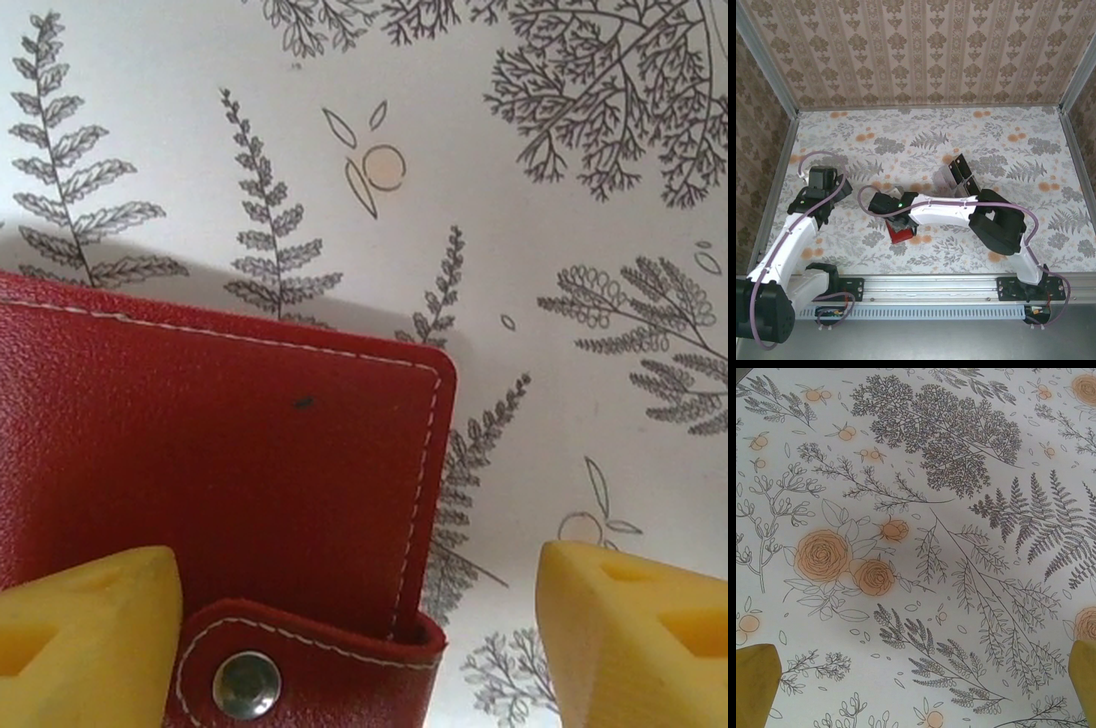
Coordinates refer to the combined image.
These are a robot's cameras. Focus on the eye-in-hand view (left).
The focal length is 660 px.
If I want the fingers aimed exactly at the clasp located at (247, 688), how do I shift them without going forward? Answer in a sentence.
Aligning the claw with the clasp located at (247, 688) in the end effector's frame takes 15 mm left and 8 mm down.
